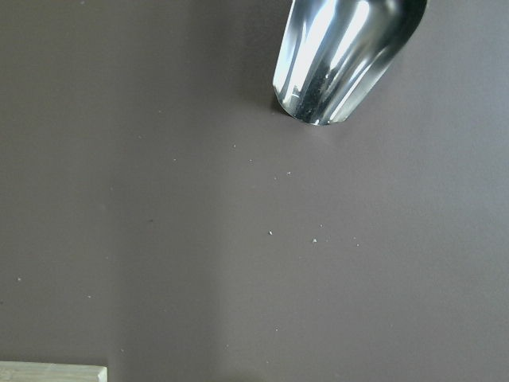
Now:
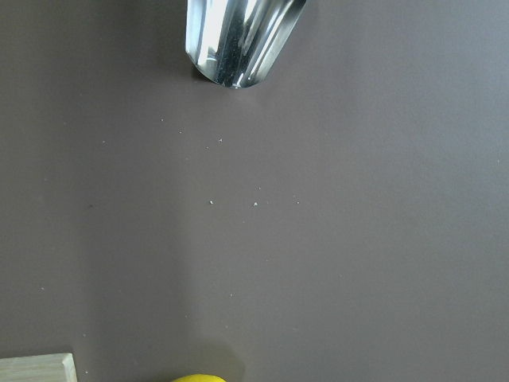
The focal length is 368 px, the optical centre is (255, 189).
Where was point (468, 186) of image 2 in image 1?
out of view
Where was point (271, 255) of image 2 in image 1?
[323, 295]
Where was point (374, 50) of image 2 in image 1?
[452, 105]
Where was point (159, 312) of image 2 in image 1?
[201, 337]
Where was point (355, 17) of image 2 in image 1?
[437, 72]
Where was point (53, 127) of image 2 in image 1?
[128, 139]
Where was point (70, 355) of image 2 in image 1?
[105, 369]
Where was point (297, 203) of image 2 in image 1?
[356, 246]
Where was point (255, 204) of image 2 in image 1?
[314, 240]
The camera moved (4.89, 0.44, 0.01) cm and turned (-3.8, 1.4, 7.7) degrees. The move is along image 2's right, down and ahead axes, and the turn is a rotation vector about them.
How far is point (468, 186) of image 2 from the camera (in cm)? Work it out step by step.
Match in image 1: out of view, so can't triangulate
Depth by eye ≈ 33.6 cm
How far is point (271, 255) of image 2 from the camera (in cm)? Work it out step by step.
Match in image 1: (323, 295)
Lens distortion: small
Without the rotation = (323, 295) rotated by (3.8, -1.4, -7.7) degrees = (324, 259)
Shift in x = 324 - 271 = 53 px
Pixels from centre = 324 - 255 = 69 px
Depth = (focal length · move right - pixels from centre · move ahead) / shift = (368 · 4.89 - 69 · 0.01) / 53 = (1799.52 - 0.69) / 53 = 1798.83 / 53 = 33.9 cm
